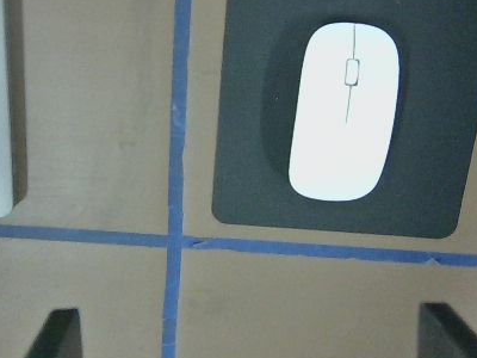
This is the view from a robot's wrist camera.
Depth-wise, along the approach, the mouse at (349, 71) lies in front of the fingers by 0.170 m.
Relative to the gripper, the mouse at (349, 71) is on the right.
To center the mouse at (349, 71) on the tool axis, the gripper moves 0.072 m to the right and 0.067 m up.
